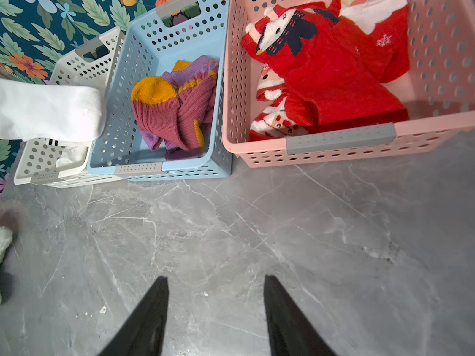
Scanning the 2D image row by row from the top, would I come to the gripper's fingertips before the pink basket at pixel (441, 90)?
No.
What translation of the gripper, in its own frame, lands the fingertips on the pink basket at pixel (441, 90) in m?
0.222 m right / 0.069 m up / 0.144 m forward.
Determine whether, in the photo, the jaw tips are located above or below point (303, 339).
Above.
